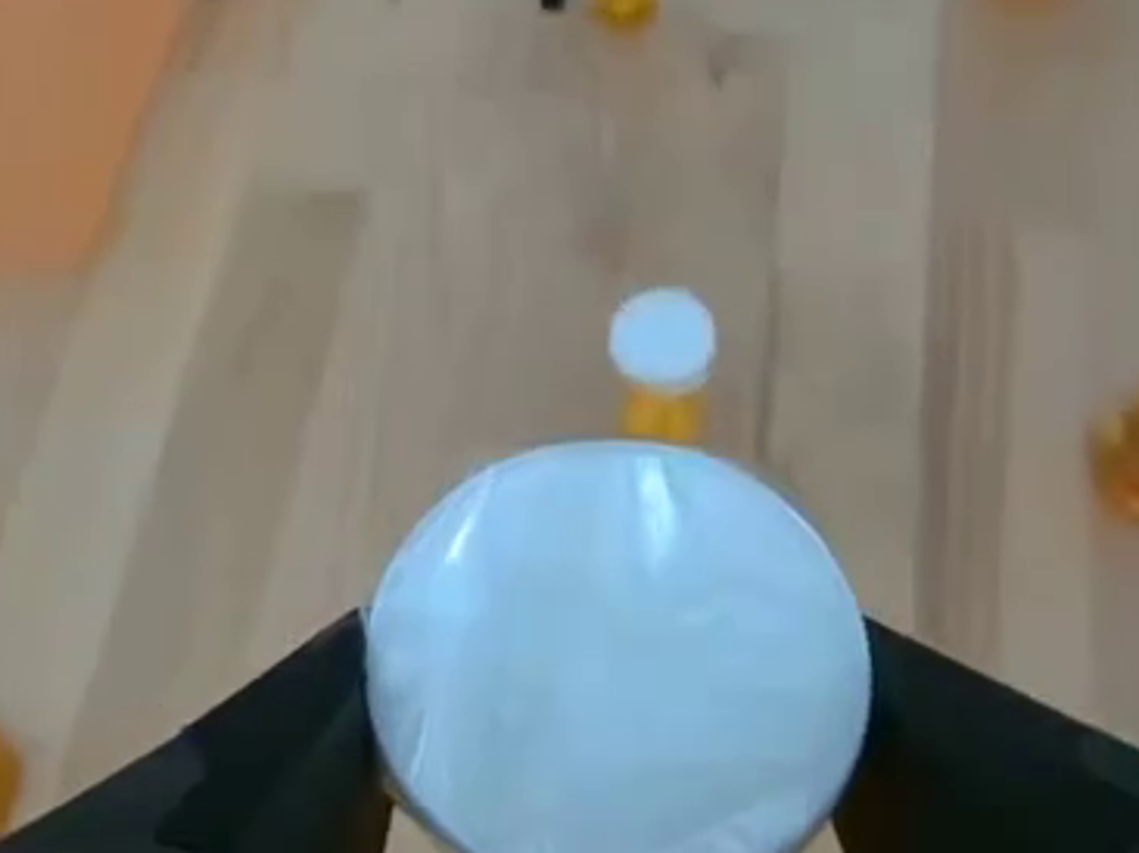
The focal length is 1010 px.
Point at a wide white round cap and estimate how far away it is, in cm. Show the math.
Location: (620, 683)
Endpoints: (368, 681), (869, 681)
Size in the image = 869 - 368 = 501 px
Real size ≈ 4.4 cm
Depth = focal length * real size / size in the image = 1010 * 4.4 / 501 = 8.9 cm
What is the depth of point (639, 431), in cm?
29.0
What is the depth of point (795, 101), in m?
0.342
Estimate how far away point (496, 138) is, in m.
0.353
